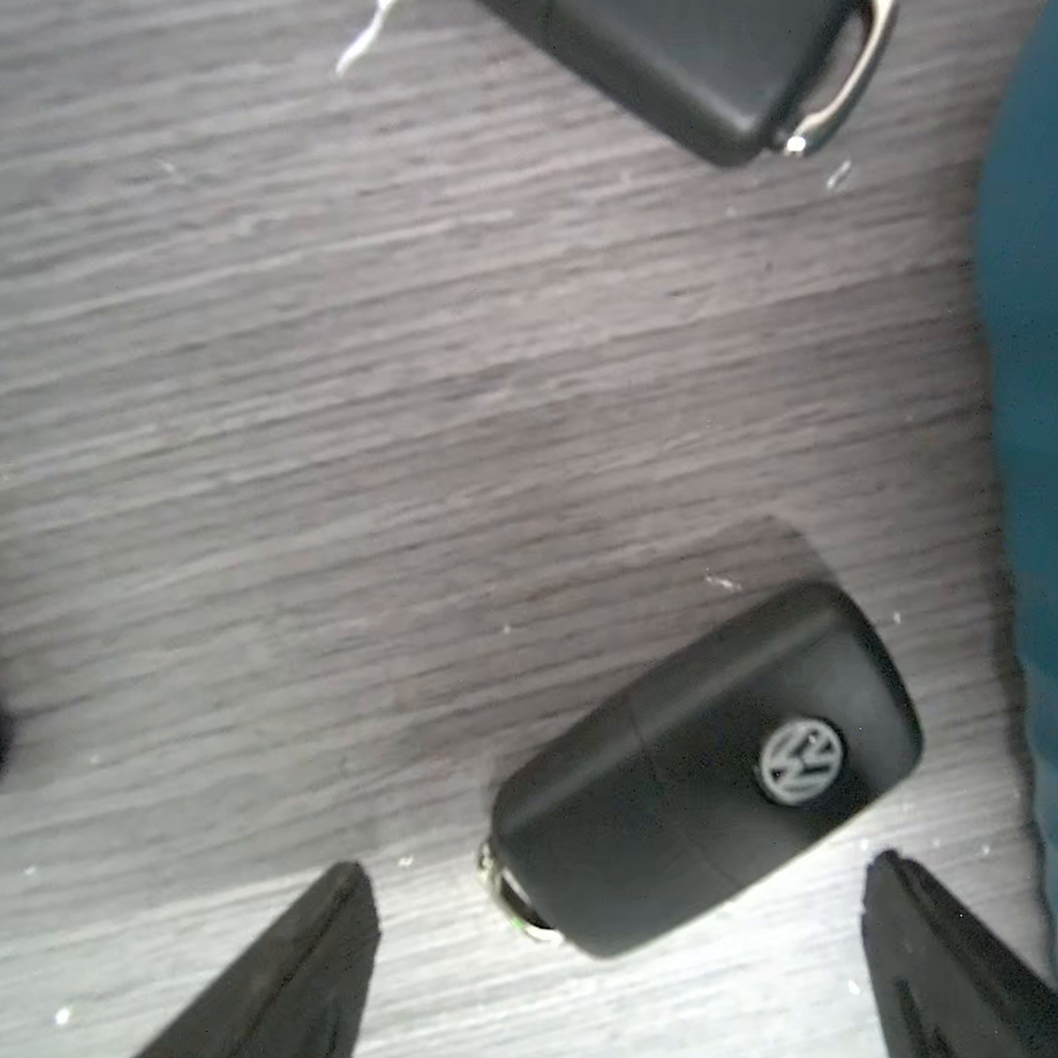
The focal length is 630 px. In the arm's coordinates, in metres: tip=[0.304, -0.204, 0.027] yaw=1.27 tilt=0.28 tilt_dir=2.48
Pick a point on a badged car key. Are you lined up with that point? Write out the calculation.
Badged car key: pixel (706, 772)
Spot straight below the gripper: (608, 895)
Error right in the picture ≈ 0.015 m
Error up in the picture ≈ 0.020 m
Picture right, in the arm's axes = (cos(yaw), sin(yaw)) = (cos(1.27), sin(1.27)) = (0.296, 0.955)
Picture up, in the arm's axes = (-sin(yaw), cos(yaw)) = (-0.955, 0.296)
Move = error right × picture right + error up × picture up = 0.015 × (0.296, 0.955) + 0.020 × (-0.955, 0.296) = (-0.015, 0.020) m
New position = tip + move = (0.304, -0.204) + (-0.015, 0.020) = (0.289, -0.184) m
Distance to move = √((-0.015)² + 0.020²) = 0.025 m
Lined up (within 0.02 m)? 0.025 ≥ 0.02, so no
